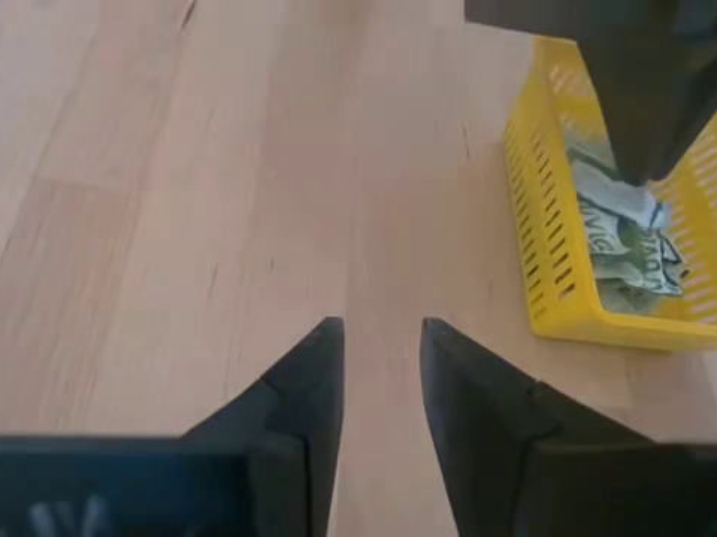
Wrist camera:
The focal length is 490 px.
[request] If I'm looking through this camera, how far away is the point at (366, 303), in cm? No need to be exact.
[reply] 22 centimetres
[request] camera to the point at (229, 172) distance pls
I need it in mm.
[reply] 227 millimetres
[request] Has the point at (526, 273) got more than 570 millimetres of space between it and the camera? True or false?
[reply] false
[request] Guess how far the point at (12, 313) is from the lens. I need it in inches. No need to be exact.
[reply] 7 inches
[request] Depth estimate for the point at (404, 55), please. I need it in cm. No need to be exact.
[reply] 30 centimetres
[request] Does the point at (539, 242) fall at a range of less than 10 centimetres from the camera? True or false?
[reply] false
